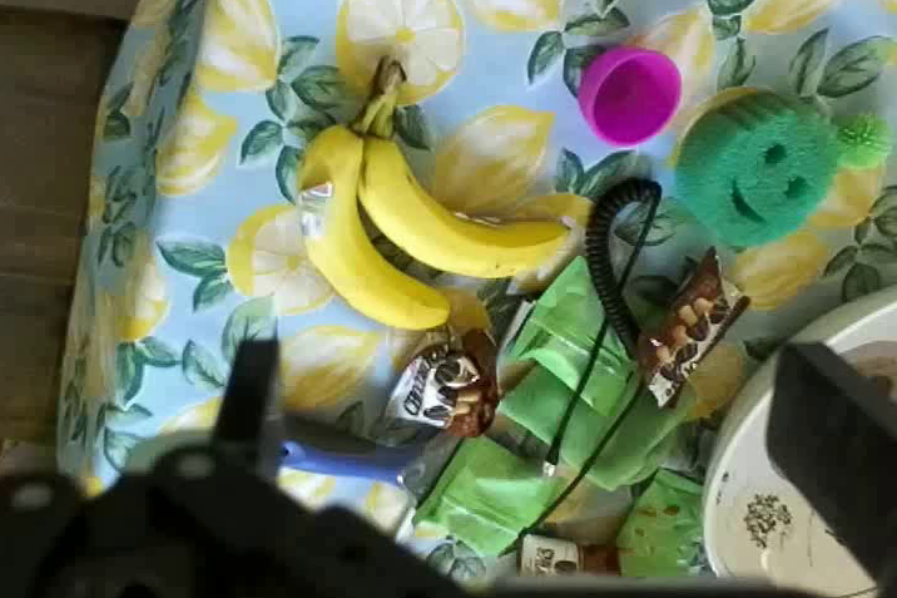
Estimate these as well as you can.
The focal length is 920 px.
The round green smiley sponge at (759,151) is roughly 9.8 centimetres across.
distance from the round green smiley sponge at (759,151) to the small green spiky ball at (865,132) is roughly 10.1 centimetres
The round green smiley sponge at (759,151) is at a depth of 57.1 centimetres.
